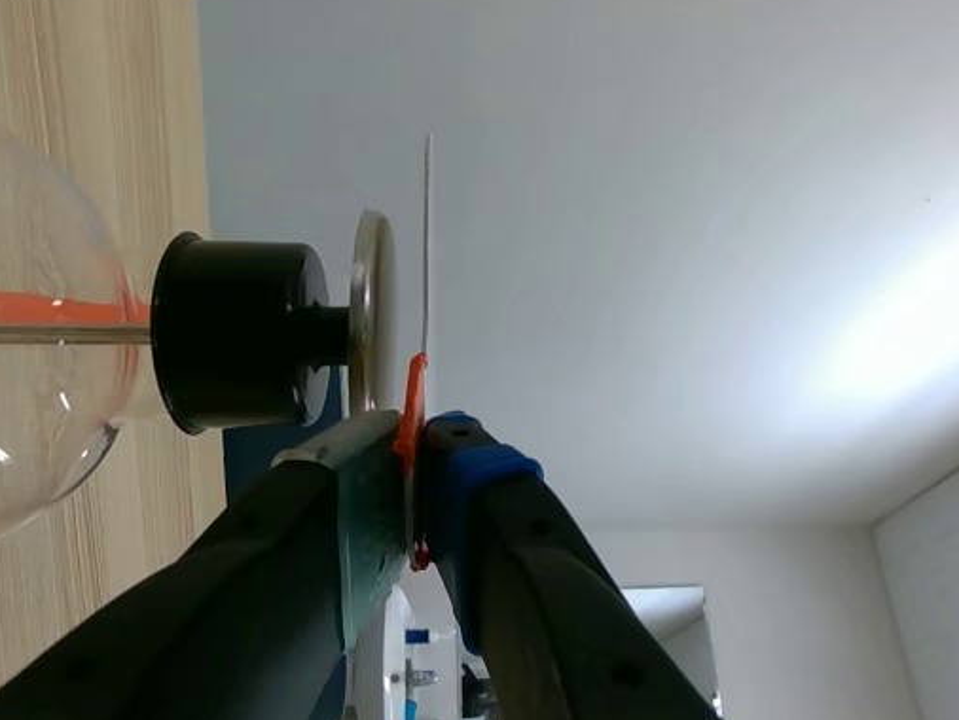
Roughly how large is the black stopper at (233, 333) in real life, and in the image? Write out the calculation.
Physical span ≈ 3.5 cm
Opposite edges: (152, 333), (347, 333)
Span in the image = 347 − 152 = 195 px
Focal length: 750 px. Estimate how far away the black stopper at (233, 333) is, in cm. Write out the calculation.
Depth = focal length × physical span / span in the image = 750 × 3.5 / 195 = 13.5 cm
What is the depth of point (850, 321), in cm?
157.2
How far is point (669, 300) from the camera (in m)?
1.487
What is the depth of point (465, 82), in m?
1.001
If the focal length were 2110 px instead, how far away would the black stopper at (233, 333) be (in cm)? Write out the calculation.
Depth = focal length × physical span / span in the image = 2110 × 3.5 / 195 = 37.9 cm
